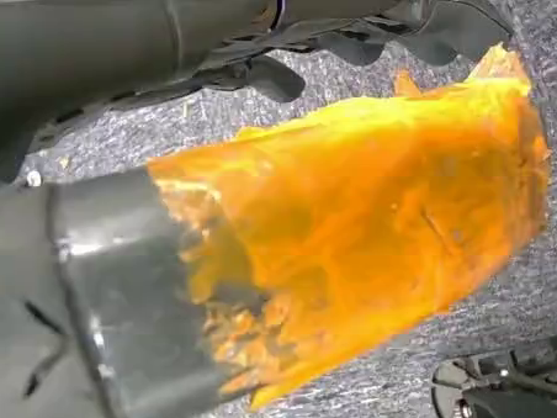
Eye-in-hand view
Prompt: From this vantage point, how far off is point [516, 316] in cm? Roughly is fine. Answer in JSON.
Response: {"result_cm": 54}

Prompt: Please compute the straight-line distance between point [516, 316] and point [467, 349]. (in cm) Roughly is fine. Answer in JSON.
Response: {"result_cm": 7}

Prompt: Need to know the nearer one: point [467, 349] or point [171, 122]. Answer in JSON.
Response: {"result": "point [467, 349]"}

